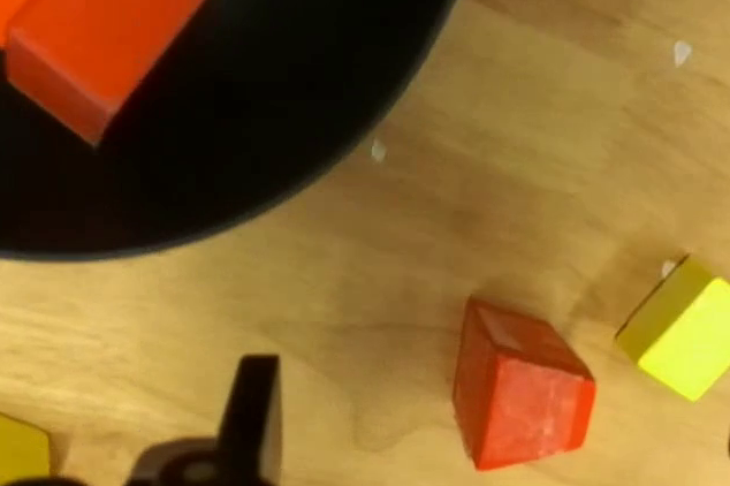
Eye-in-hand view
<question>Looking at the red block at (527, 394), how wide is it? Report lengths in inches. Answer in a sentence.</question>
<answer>Side to side, the width of the red block at (527, 394) is about 1.8in.</answer>
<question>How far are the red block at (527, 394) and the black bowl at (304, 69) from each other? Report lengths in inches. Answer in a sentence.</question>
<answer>The vector from the red block at (527, 394) to the black bowl at (304, 69) has a length of 4.3in.</answer>
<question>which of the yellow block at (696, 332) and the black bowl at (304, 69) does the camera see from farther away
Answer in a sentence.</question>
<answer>In terms of distance to the camera, between the yellow block at (696, 332) and the black bowl at (304, 69) the larger belongs to the yellow block.</answer>
